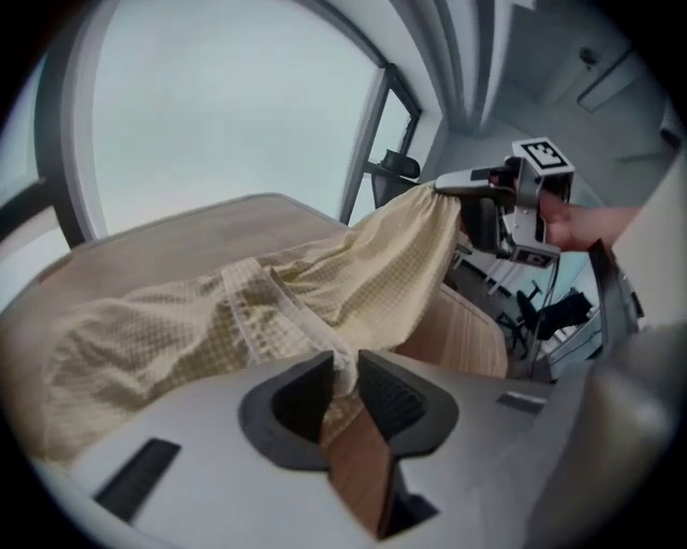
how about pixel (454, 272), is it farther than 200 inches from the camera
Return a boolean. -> false
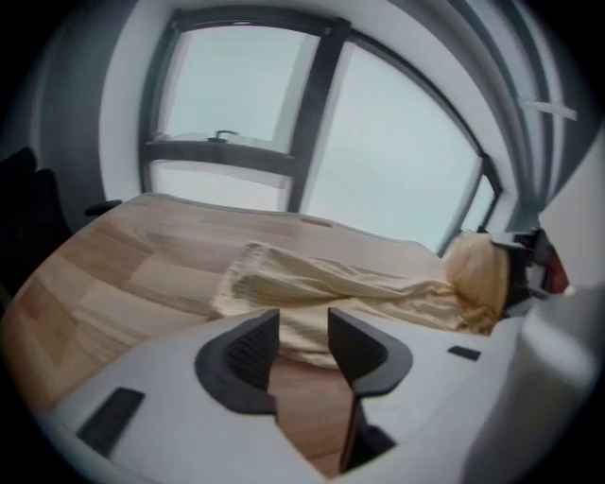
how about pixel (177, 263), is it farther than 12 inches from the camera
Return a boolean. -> false
